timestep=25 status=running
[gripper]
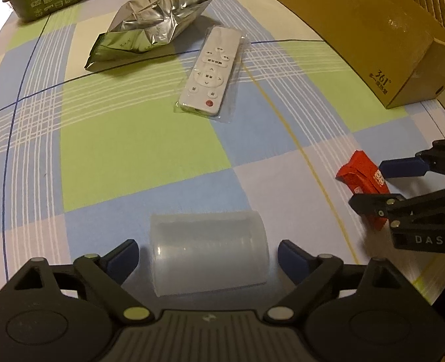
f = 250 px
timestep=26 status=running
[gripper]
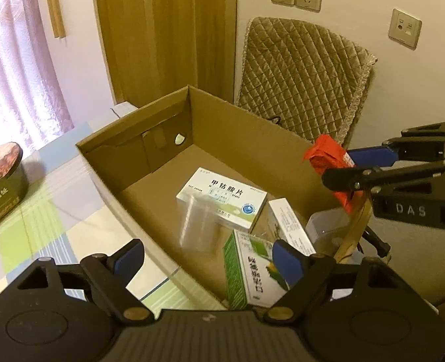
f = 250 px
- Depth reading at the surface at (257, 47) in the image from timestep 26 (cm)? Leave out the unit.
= 71.1
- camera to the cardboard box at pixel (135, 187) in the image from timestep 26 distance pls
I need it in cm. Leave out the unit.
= 40.5
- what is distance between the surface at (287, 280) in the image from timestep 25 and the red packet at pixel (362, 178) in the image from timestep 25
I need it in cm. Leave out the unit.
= 11.3
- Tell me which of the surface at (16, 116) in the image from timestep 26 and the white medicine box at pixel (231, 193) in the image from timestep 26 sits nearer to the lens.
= white medicine box at pixel (231, 193) in the image from timestep 26
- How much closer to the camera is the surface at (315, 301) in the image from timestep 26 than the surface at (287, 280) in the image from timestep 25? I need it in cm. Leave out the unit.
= 9.8
